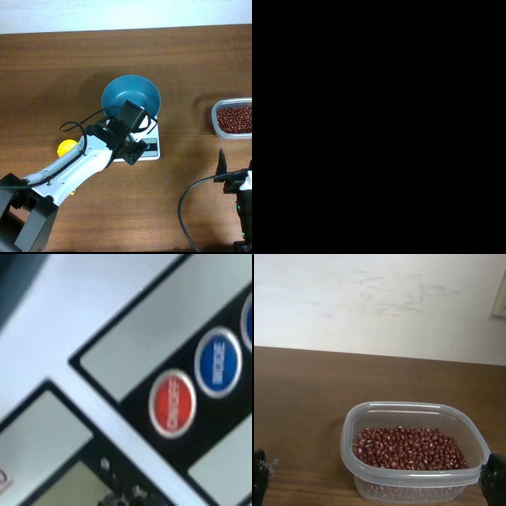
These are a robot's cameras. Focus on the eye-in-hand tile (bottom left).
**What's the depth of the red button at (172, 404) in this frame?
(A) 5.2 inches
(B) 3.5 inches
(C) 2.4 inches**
(A)

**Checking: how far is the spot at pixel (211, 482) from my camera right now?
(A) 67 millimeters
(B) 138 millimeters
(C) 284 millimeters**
(B)

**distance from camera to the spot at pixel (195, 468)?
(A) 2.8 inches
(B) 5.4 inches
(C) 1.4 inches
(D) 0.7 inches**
(B)

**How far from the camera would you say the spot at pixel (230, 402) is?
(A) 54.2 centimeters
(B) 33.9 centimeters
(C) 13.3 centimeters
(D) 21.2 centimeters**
(C)

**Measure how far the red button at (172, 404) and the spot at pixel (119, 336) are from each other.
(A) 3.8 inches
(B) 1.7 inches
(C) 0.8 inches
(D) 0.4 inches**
(C)

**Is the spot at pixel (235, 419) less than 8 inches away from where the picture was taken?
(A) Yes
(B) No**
(A)

